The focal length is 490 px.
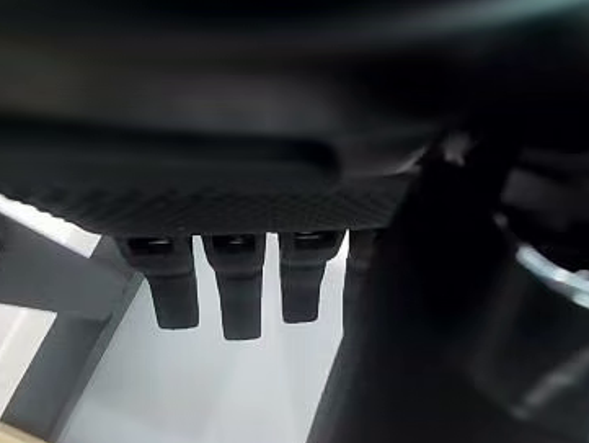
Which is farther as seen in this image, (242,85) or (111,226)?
(111,226)

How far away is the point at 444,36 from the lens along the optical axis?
4.7 centimetres

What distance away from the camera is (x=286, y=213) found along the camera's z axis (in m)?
0.08

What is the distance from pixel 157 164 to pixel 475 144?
0.04 metres

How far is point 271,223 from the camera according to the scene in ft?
0.29

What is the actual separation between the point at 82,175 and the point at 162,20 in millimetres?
26

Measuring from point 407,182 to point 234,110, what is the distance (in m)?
0.03

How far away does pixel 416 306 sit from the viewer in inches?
2.37

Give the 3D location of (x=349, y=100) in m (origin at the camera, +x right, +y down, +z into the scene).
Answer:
(0.006, -0.012, 0.053)

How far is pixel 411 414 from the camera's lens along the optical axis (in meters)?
0.06

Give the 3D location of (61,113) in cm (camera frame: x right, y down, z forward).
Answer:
(-2.5, -1.1, 5.5)

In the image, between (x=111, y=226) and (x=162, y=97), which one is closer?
(x=162, y=97)

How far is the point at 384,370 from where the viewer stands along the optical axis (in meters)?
0.06

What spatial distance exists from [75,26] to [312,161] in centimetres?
2.8

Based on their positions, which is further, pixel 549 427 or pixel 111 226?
pixel 111 226

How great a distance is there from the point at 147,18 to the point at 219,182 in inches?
0.92

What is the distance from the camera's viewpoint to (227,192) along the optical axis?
0.07m

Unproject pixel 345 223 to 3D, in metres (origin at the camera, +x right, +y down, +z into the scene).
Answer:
(0.009, 0.000, 0.088)

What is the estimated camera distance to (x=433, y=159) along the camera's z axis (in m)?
0.06

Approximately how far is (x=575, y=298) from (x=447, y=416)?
20 millimetres

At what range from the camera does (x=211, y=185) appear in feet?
0.22
